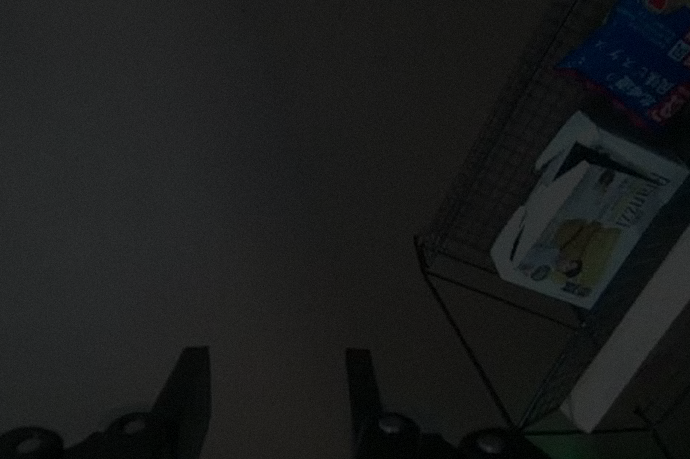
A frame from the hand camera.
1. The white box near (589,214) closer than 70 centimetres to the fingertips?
Yes
